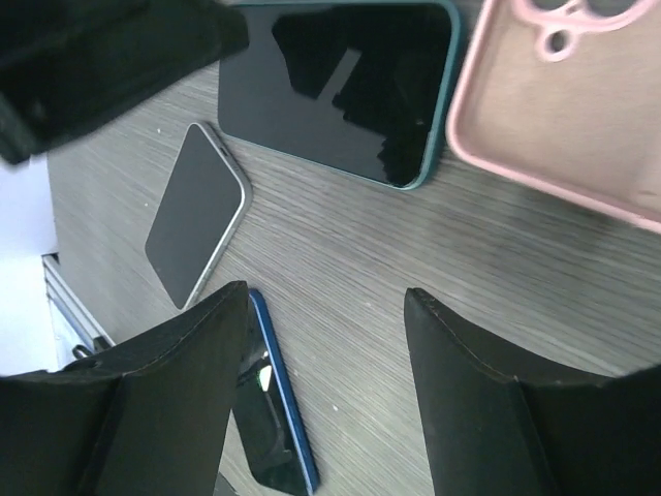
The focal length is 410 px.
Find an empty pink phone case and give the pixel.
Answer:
[567, 114]

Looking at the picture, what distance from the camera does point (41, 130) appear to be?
0.109 meters

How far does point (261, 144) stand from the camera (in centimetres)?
22.6

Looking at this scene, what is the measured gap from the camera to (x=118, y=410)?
6.1cm

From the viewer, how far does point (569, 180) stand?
0.444 ft

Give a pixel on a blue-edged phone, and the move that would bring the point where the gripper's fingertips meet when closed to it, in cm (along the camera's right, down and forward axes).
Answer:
(275, 413), offset (-3.5, 9.4, 12.2)

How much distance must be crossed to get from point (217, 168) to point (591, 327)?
216mm

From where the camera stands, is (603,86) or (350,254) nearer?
(603,86)

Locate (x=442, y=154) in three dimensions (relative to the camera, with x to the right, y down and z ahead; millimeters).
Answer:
(45, -38, 164)

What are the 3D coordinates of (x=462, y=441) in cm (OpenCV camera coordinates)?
(2.8, 4.1, 8.5)

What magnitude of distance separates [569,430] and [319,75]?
0.174m

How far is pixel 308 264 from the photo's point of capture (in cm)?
23.0

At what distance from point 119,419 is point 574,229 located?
0.468 feet

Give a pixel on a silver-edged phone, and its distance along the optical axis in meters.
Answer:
[196, 211], 0.284 meters

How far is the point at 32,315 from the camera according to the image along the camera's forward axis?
2.178ft

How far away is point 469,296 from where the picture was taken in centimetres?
16.9

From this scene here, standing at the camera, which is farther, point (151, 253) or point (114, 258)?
point (114, 258)

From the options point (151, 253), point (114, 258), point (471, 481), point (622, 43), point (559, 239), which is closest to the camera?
point (471, 481)

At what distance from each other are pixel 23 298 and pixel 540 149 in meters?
0.770

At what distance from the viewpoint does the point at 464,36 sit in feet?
0.470
